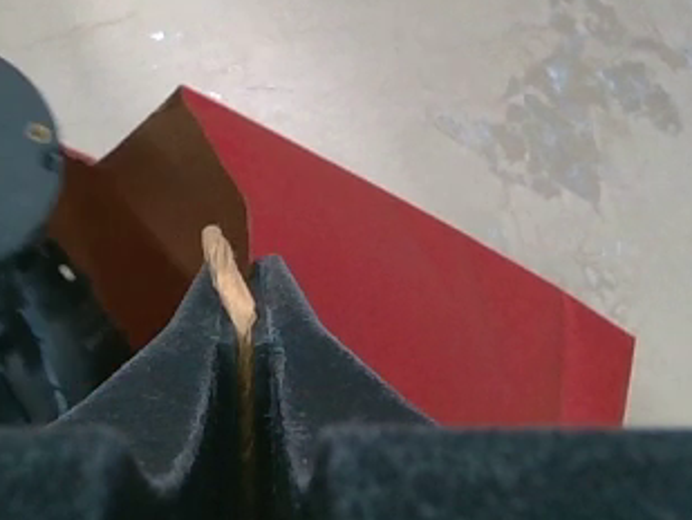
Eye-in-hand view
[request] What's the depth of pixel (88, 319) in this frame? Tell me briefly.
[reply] Looks like 28.0 cm.
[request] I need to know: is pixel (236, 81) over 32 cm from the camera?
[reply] Yes
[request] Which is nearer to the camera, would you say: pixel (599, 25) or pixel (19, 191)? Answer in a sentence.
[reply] It looks like pixel (19, 191) is nearer.
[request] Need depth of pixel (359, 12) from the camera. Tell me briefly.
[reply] 57.7 cm or so.
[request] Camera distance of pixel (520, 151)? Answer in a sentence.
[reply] It's roughly 56.9 cm from the lens.
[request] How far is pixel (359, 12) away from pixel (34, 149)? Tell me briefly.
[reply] Around 40.4 cm.
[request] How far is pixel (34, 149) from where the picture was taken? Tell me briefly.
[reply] Estimated at 20.7 cm.
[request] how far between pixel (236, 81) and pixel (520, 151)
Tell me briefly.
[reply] Close to 18.6 cm.
